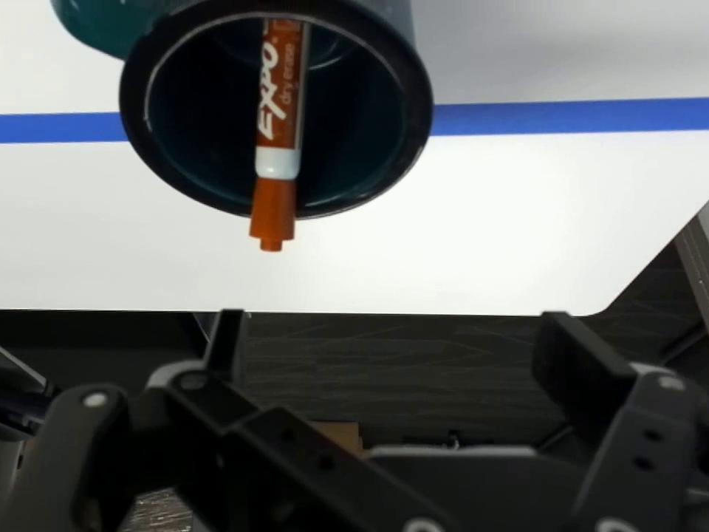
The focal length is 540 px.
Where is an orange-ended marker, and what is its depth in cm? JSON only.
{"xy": [286, 32], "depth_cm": 17.6}
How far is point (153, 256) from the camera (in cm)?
44.2
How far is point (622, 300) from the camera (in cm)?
215.7
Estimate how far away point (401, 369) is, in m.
2.984
